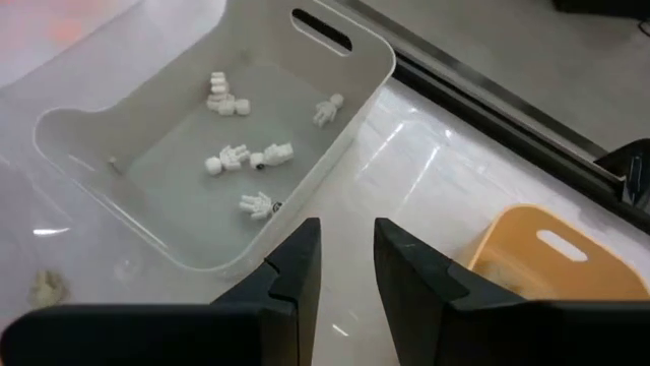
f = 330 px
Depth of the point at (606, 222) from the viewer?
approximately 28.1 cm
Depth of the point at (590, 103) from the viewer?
approximately 154.6 cm
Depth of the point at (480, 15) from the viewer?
approximately 174.3 cm
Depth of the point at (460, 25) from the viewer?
approximately 169.0 cm
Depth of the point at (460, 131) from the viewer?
approximately 30.6 cm
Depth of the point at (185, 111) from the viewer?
approximately 27.1 cm
